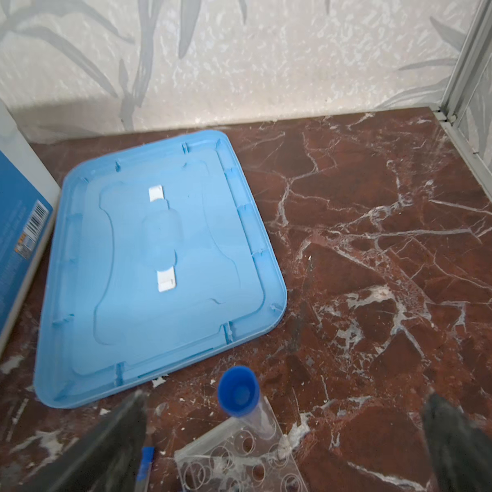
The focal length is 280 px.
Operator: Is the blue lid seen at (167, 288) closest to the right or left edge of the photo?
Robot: left
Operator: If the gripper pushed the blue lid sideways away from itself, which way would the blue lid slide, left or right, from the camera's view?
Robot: left
